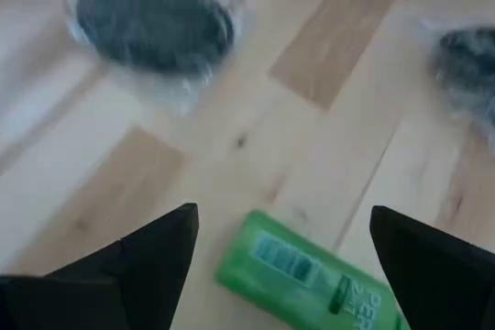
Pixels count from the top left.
(1) how far from the green mini bottle at (300, 283) are the gripper tips right now
I need it in m. Roughly is fine. Number only.
Solution: 0.04
